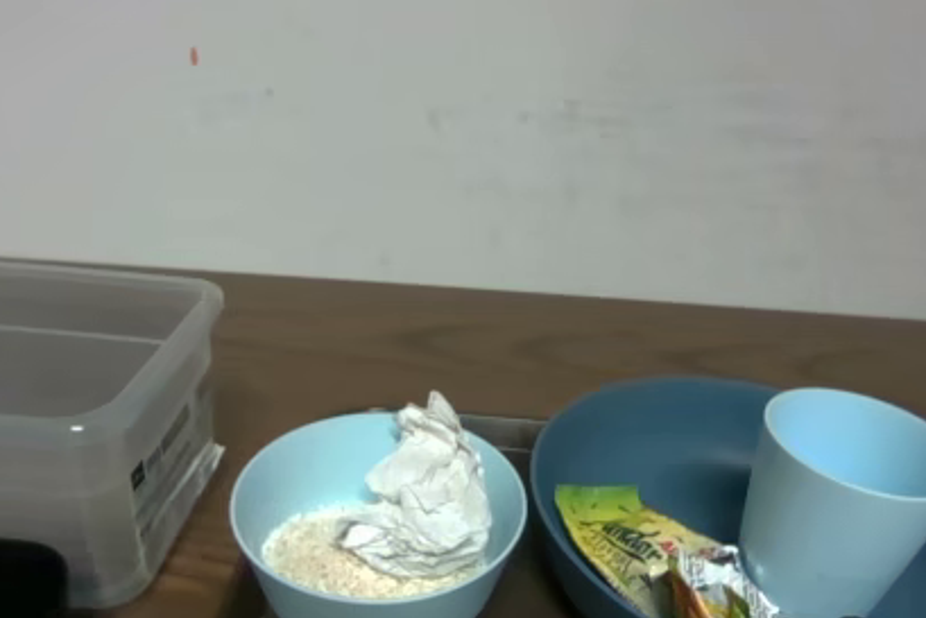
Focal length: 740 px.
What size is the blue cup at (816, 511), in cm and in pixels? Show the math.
Real span ≈ 9.3 cm
Edges: (759, 586), (896, 408)
Span in the image = √((896 - 759)² + (586 - 408)²) = 225 px
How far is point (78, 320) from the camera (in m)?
0.361
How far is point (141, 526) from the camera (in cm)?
29.4
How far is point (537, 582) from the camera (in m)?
0.328
